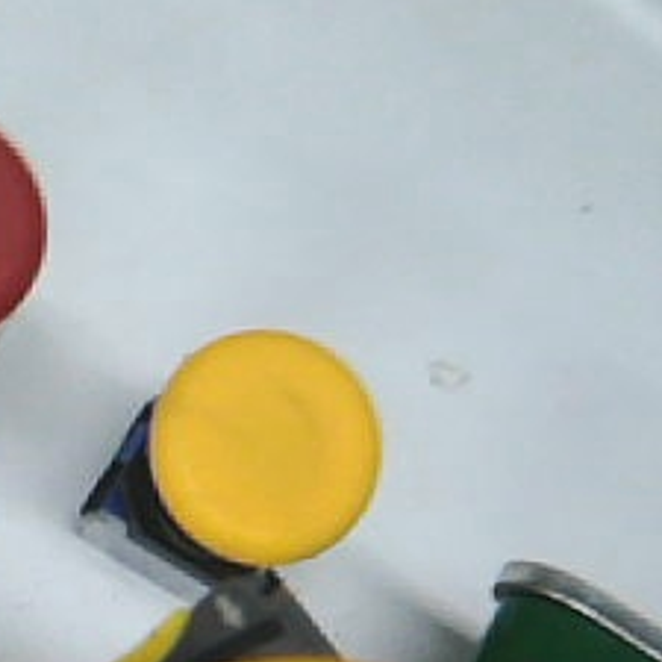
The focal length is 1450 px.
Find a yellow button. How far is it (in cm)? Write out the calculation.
Pixel: (266, 431)
Endpoints: (154, 447), (378, 447)
Size in pixels = 378 - 154 = 224 px
Actual size ~ 3.6 cm
Distance from the camera = focal length * actual size / size in pixels = 1450 * 3.6 / 224 = 23.3 cm
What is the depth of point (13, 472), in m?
0.29
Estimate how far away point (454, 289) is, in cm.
32.6
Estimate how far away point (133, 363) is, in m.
0.30
